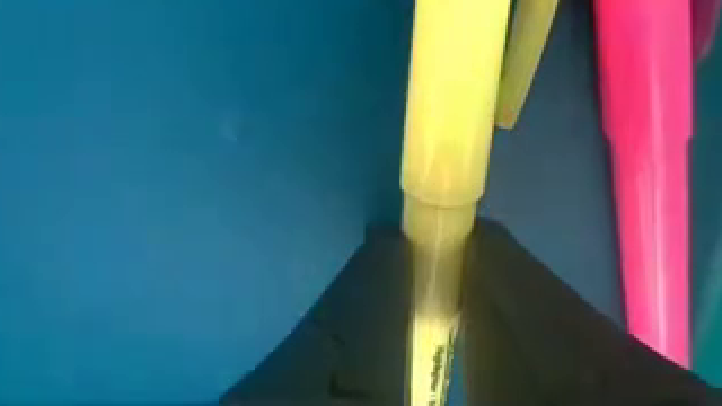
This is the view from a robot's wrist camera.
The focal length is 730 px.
Input: From where the camera sits, does pixel 28,161 lie nearer than the yellow marker at 459,59? Yes or no?
Output: No.
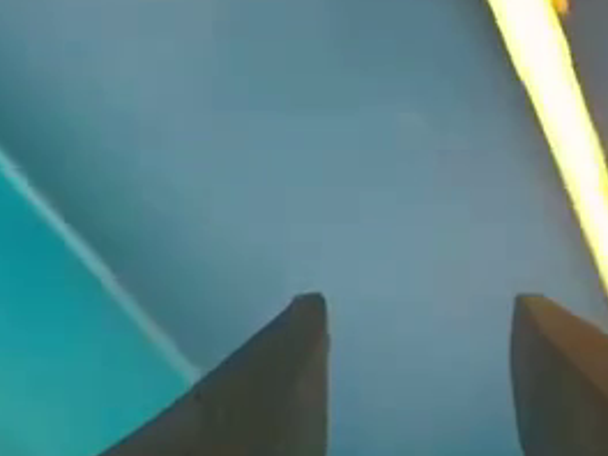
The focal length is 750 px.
Input: From where the camera sits, does pixel 583,54 lie nearer than pixel 217,431? Yes or no?
Output: No.
